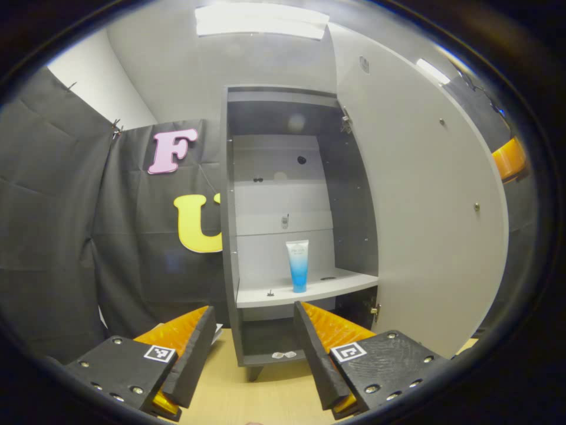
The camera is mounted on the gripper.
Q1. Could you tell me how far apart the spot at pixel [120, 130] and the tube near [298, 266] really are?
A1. about 147.4 cm

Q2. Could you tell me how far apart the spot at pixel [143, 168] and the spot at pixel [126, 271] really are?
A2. about 67.5 cm

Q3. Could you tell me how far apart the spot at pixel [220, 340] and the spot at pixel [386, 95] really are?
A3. about 111.7 cm

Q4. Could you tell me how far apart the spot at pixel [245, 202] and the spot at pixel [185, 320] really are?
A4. about 62.0 cm

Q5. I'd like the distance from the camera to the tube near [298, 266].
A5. about 43.0 cm

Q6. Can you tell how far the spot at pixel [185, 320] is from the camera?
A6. about 10.1 cm

